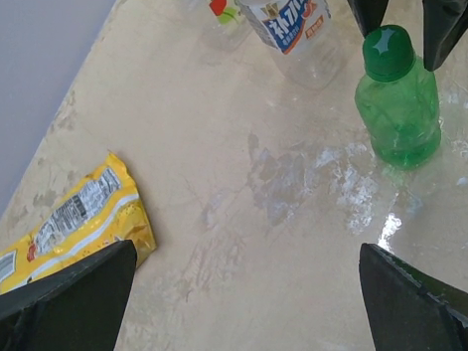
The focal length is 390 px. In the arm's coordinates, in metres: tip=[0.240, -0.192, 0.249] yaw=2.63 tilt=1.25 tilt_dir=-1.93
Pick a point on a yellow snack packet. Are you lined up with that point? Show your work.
Yellow snack packet: pixel (102, 211)
Where the gripper would land, going straight down: (366, 301)
Offset right in the picture ≈ -0.312 m
Offset up in the picture ≈ 0.121 m
Picture right, in the arm's axes = (cos(yaw), sin(yaw)) = (cos(2.63), sin(2.63)) = (-0.872, 0.490)
Picture up, in the arm's axes = (-sin(yaw), cos(yaw)) = (-0.490, -0.872)
Move = offset right × picture right + offset up × picture up = -0.312 × (-0.872, 0.490) + 0.121 × (-0.490, -0.872) = (0.213, -0.258) m
New position = tip + move = (0.240, -0.192) + (0.213, -0.258) = (0.453, -0.450) m
Length of the move = √(0.213² + (-0.258)²) = 0.335 m
Lined up (within 0.02 m)? 0.335 ≥ 0.02, so no
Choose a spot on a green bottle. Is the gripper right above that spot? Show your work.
Green bottle: pixel (395, 94)
Where the gripper would land, going straight down: (366, 301)
Offset right in the picture ≈ 0.057 m
Offset up in the picture ≈ 0.125 m
Picture right, in the arm's axes = (cos(yaw), sin(yaw)) = (cos(2.63), sin(2.63)) = (-0.872, 0.490)
Picture up, in the arm's axes = (-sin(yaw), cos(yaw)) = (-0.490, -0.872)
Move = offset right × picture right + offset up × picture up = 0.057 × (-0.872, 0.490) + 0.125 × (-0.490, -0.872) = (-0.111, -0.081) m
New position = tip + move = (0.240, -0.192) + (-0.111, -0.081) = (0.129, -0.273) m
Length of the move = √((-0.111)² + (-0.081)²) = 0.137 m
Lined up (within 0.02 m)? 0.137 ≥ 0.02, so no
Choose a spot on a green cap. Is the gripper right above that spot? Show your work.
Green cap: pixel (387, 49)
Where the gripper would land, going straight down: (366, 301)
Offset right in the picture ≈ 0.058 m
Offset up in the picture ≈ 0.135 m
Picture right, in the arm's axes = (cos(yaw), sin(yaw)) = (cos(2.63), sin(2.63)) = (-0.872, 0.490)
Picture up, in the arm's axes = (-sin(yaw), cos(yaw)) = (-0.490, -0.872)
Move = offset right × picture right + offset up × picture up = 0.058 × (-0.872, 0.490) + 0.135 × (-0.490, -0.872) = (-0.117, -0.089) m
New position = tip + move = (0.240, -0.192) + (-0.117, -0.089) = (0.123, -0.281) m
Length of the move = √((-0.117)² + (-0.089)²) = 0.147 m
Lined up (within 0.02 m)? 0.147 ≥ 0.02, so no
